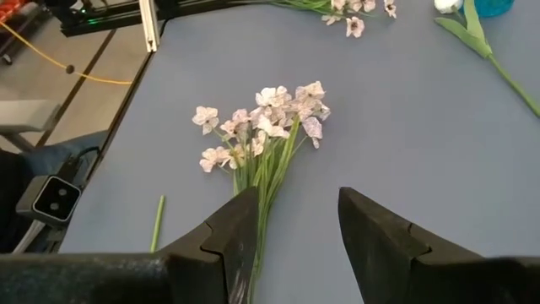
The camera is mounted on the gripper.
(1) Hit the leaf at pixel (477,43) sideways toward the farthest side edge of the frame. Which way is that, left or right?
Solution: left
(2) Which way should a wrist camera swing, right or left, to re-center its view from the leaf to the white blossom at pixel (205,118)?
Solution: left
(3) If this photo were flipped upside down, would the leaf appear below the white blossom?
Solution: yes
